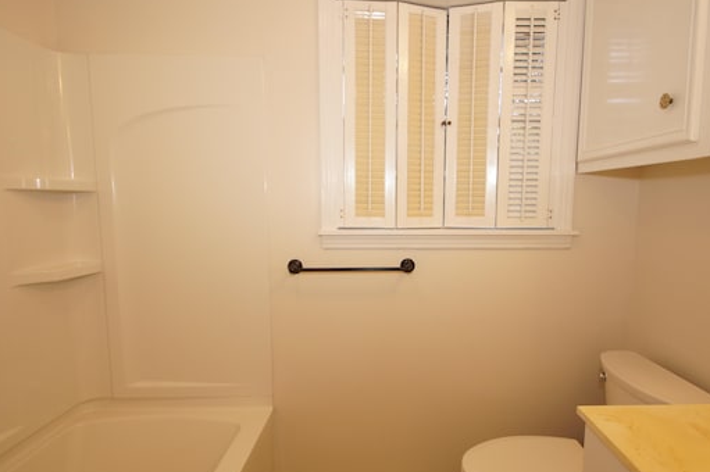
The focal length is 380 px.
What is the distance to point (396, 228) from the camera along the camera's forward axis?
160cm

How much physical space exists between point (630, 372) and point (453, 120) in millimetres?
1142

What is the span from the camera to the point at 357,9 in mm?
1549

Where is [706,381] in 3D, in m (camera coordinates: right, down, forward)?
(1.15, 0.48, 1.14)

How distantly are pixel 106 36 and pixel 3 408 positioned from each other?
4.61 ft

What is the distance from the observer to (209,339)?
1.67 m

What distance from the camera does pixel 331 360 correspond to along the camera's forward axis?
5.39ft

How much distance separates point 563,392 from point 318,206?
134 cm

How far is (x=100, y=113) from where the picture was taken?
63.9 inches

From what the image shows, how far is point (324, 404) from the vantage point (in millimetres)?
1653

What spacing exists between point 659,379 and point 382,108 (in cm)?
139

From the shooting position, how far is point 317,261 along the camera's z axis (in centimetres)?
162

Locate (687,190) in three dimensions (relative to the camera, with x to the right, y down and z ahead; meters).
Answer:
(1.17, -0.16, 1.27)

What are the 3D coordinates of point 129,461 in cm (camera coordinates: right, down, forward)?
(-92, 93, 160)

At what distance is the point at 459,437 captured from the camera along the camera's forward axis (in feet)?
5.34

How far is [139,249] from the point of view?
1.66 meters

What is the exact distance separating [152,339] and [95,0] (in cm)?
137

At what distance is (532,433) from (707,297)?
891 mm
